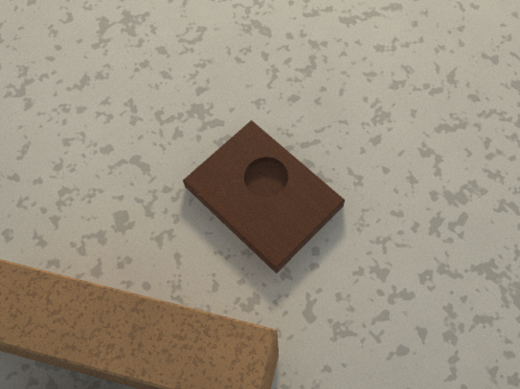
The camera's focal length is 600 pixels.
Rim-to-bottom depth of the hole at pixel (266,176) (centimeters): 0.5
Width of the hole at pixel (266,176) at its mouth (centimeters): 2.1
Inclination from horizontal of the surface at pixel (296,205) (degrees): 0
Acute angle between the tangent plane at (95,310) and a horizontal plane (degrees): 0
